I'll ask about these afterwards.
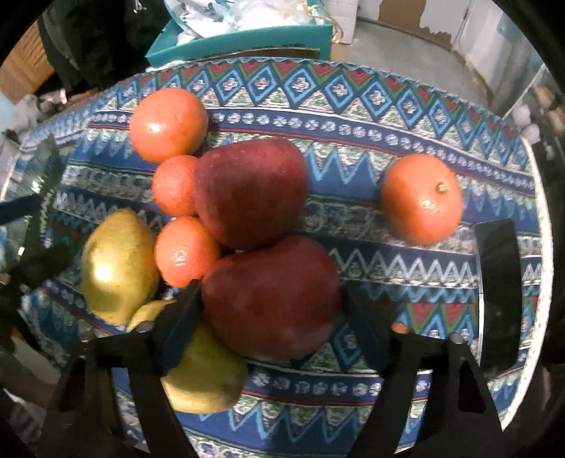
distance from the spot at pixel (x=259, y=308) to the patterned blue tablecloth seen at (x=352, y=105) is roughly 18.1 centimetres
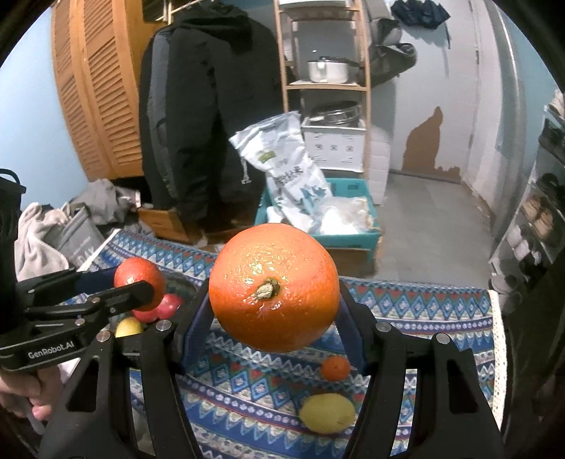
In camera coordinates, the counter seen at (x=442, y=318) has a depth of 30.7 centimetres.
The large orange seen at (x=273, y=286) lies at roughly 7.7 centimetres from the camera.
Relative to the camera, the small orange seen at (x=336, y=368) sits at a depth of 27.0 centimetres.
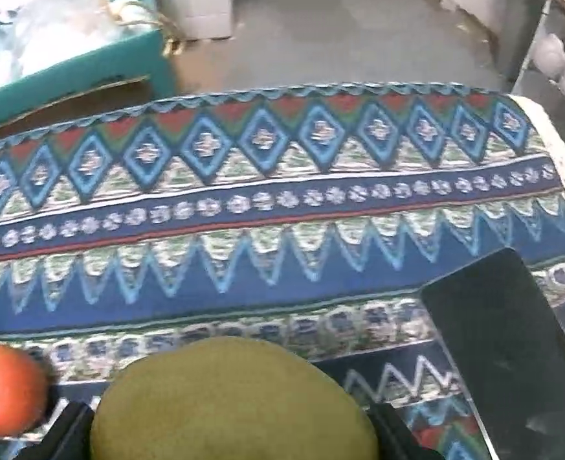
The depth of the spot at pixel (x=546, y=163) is 23.6 centimetres.
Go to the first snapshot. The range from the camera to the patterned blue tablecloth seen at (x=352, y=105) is 16.4 centimetres.
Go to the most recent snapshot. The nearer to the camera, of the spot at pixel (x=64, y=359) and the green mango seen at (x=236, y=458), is the green mango seen at (x=236, y=458).
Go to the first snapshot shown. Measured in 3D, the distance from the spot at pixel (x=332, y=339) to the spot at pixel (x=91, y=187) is 26.2 centimetres.
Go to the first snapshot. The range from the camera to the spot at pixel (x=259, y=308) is 8.3 centimetres.
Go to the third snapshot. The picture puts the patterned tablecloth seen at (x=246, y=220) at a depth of 22.1 centimetres.
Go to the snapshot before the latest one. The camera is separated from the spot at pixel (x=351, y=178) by 74.9 centimetres.
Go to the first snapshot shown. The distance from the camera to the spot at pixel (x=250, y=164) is 9.9 centimetres.
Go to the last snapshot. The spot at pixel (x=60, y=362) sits 17.3 centimetres from the camera.
